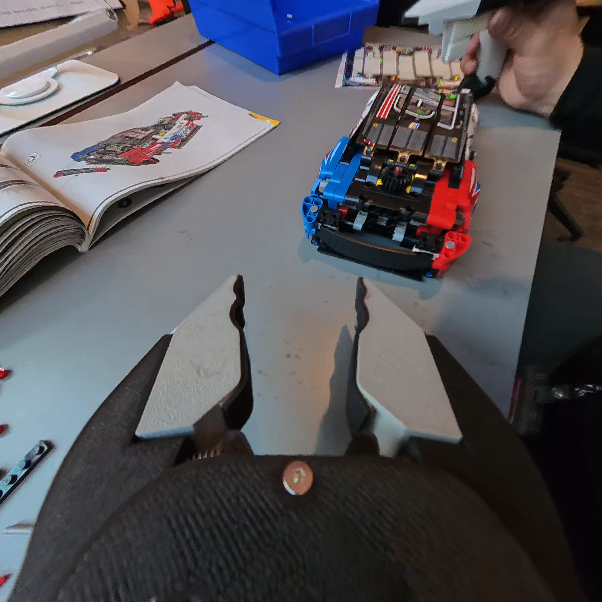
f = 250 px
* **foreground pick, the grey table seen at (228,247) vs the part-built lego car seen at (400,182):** the part-built lego car
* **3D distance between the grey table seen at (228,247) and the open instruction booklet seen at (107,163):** 6.5 inches
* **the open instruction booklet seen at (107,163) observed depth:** 10.2 inches
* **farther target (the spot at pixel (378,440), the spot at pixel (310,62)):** the spot at pixel (310,62)
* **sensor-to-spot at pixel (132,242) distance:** 9.2 inches
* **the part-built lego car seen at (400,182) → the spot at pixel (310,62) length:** 15.5 inches
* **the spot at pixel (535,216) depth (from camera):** 9.2 inches
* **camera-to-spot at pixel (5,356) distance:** 7.1 inches
